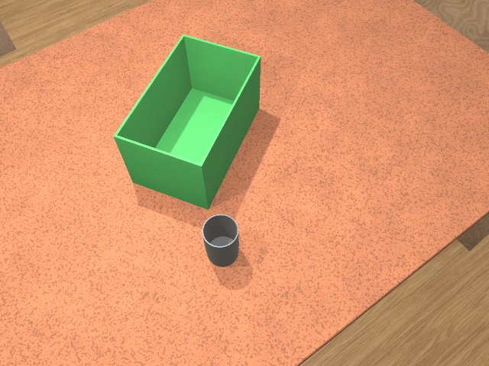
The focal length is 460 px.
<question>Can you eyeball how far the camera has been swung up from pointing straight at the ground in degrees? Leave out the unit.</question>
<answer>31</answer>
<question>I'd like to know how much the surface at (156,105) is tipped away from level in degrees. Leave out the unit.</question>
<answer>90</answer>
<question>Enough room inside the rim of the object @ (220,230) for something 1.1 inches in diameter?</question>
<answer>yes</answer>
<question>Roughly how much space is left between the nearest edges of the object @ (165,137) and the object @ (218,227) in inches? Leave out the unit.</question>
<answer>2.4</answer>
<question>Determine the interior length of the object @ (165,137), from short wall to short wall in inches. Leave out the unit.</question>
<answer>10.4</answer>
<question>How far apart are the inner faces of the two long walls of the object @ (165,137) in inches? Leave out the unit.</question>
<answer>6.2</answer>
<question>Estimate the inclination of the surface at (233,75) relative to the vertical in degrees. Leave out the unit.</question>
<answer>0</answer>
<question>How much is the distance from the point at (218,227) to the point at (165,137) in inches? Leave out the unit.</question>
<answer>10.4</answer>
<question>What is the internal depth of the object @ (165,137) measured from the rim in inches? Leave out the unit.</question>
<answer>5.9</answer>
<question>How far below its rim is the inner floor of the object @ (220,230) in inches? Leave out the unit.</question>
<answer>3.3</answer>
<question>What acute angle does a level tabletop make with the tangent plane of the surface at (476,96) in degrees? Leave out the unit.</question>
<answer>0</answer>
